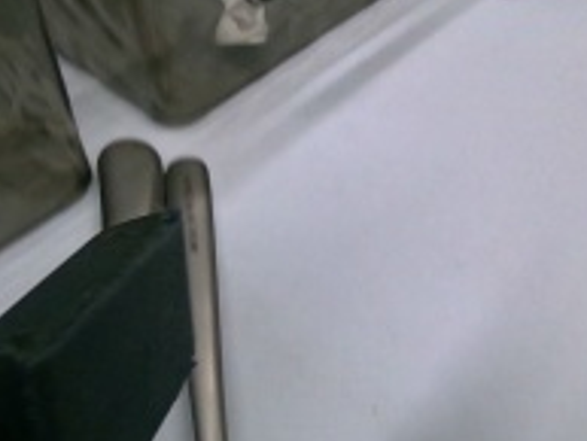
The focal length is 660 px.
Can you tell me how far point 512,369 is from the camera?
0.170 metres

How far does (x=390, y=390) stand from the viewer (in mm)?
167

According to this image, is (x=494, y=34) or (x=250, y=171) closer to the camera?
(x=250, y=171)

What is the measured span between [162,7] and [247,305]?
85mm

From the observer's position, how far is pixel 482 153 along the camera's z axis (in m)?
0.219

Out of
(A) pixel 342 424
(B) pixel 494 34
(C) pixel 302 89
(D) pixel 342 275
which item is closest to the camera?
(A) pixel 342 424

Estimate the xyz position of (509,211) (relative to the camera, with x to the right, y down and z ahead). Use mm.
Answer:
(69, -3, 203)

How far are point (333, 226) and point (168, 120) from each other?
0.066m

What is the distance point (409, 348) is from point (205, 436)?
0.181ft

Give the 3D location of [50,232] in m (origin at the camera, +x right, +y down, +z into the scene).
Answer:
(-0.067, 0.003, 0.197)

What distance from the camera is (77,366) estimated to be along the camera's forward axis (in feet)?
0.238

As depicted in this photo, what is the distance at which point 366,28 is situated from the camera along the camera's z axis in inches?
10.29

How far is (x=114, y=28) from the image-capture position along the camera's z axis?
8.09 inches

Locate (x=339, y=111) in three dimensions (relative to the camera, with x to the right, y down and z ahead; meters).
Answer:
(0.016, -0.038, 0.231)

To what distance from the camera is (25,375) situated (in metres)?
0.067

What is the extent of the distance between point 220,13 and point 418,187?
0.265 ft

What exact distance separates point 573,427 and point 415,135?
0.108 m

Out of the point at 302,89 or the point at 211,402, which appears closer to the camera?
the point at 211,402

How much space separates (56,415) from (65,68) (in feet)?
0.636

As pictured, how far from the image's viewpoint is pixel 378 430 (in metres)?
0.160

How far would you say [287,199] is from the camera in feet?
0.675

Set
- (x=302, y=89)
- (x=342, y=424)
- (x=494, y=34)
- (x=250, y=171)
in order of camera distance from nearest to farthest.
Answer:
(x=342, y=424) < (x=250, y=171) < (x=302, y=89) < (x=494, y=34)

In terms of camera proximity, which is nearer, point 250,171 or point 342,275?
point 342,275
